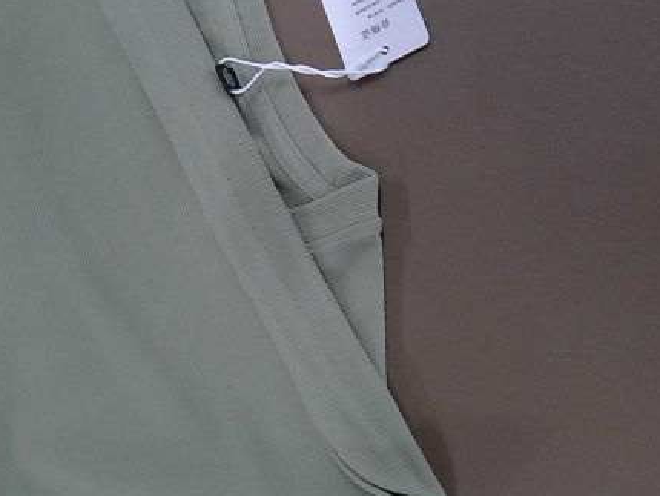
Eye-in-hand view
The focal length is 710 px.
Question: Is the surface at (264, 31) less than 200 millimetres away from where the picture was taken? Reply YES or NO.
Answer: NO

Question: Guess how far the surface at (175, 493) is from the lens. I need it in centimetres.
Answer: approximately 37.2 centimetres

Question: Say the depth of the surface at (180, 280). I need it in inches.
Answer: approximately 14.4 inches

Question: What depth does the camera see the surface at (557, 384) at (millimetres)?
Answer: approximately 298 millimetres

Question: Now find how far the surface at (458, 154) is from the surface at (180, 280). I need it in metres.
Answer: approximately 0.155 metres

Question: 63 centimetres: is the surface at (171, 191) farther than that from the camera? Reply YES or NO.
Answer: NO

